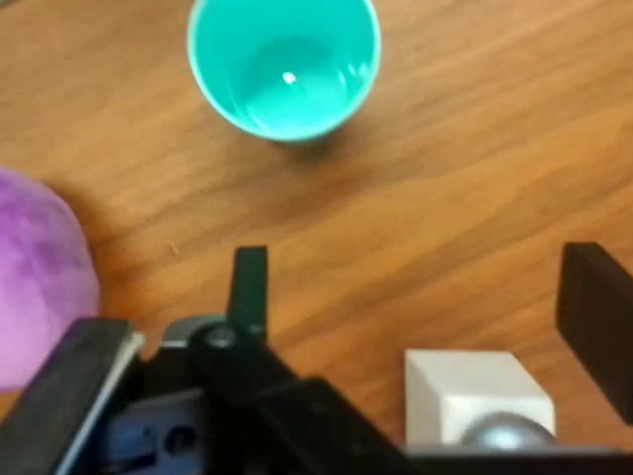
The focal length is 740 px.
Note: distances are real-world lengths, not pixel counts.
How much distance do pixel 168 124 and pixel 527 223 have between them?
0.447 feet

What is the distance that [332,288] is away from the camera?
0.272 m

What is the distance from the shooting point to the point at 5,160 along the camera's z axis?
27.2 cm

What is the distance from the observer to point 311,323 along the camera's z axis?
27.3 centimetres

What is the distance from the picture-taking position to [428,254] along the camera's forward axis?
27.1cm

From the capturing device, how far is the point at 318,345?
27.3 centimetres

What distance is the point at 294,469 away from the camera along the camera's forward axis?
0.091 metres

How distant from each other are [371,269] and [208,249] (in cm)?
6.0

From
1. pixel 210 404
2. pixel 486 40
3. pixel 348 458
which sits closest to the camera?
pixel 348 458

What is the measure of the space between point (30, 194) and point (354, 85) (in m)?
0.106

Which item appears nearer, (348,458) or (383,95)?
(348,458)

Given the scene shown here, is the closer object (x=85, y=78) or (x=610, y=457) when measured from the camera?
(x=610, y=457)

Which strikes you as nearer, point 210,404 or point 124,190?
point 210,404

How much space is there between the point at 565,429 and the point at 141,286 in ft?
0.532

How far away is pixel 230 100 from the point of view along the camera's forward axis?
0.759ft

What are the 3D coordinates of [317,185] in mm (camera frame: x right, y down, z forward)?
(0, -19, 271)

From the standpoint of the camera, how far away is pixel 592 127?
0.269m

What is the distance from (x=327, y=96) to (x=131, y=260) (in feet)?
0.308

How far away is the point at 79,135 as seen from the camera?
0.891 ft

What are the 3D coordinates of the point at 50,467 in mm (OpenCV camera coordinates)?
(-32, 28, 91)

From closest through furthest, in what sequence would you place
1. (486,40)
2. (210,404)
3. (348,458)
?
(348,458) < (210,404) < (486,40)

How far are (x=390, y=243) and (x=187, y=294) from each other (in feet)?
0.252

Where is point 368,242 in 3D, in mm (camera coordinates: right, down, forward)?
(19, 2, 272)
